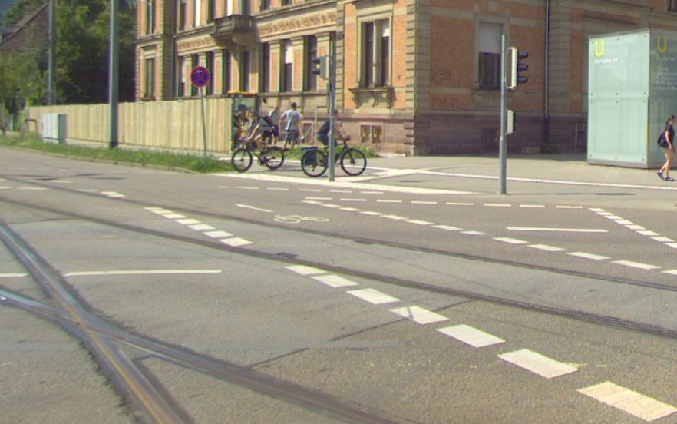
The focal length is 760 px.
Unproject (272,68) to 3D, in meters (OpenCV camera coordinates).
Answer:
(-3.35, -7.21, 40.38)

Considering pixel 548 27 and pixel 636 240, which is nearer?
pixel 636 240

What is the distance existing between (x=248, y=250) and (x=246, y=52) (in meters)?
36.8

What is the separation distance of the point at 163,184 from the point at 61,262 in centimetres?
961

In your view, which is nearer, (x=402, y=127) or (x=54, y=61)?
(x=402, y=127)

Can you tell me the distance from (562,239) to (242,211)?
198 inches

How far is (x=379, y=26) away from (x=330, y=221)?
67.6 ft

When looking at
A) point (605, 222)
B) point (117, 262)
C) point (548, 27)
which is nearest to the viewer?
point (117, 262)

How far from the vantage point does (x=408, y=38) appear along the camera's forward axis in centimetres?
2816

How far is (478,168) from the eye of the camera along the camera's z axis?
70.8ft

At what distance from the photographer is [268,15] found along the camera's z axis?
40.4 meters

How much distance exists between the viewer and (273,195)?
15.3m

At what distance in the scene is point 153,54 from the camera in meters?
54.7

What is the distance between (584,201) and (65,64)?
5789 centimetres

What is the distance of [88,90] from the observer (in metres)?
66.9

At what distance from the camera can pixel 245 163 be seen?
2393 centimetres

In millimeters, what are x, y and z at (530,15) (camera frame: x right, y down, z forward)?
(7975, -7836, 30475)

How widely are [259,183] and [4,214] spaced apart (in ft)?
23.6

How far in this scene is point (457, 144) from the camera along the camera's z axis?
29.0 m

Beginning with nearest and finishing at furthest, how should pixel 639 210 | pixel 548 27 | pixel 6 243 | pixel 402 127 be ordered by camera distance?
1. pixel 6 243
2. pixel 639 210
3. pixel 402 127
4. pixel 548 27

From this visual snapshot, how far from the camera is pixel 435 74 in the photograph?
92.9 feet

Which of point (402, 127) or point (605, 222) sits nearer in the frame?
point (605, 222)

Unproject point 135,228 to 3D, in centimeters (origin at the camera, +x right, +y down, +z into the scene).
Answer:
(-259, 18, 1065)
